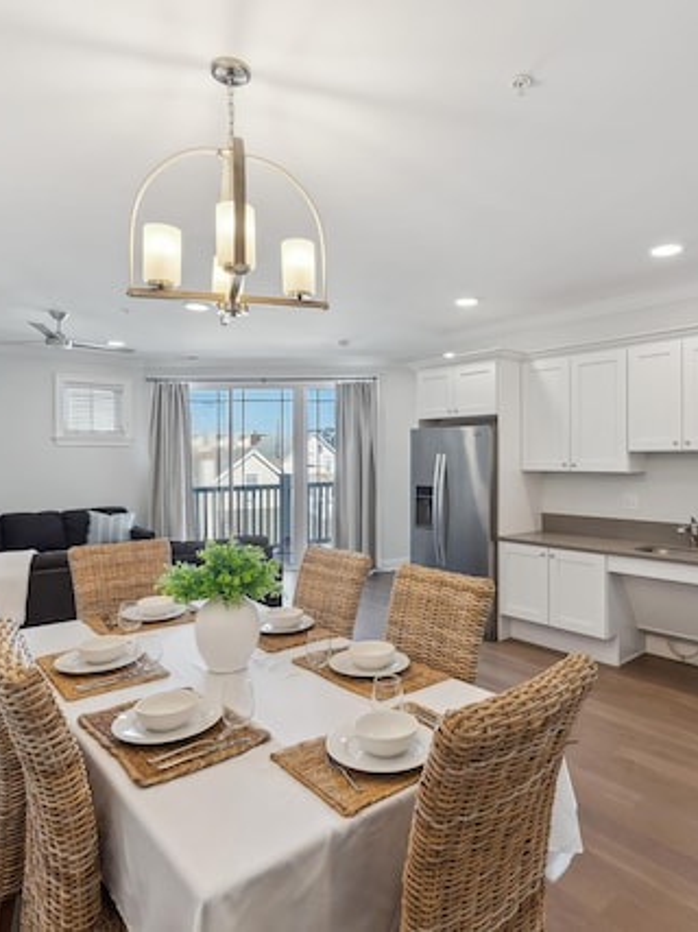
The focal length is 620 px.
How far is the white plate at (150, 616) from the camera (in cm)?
248.8
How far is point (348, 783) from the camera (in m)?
1.314
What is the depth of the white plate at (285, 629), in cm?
238.9
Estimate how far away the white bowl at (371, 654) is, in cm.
198.3
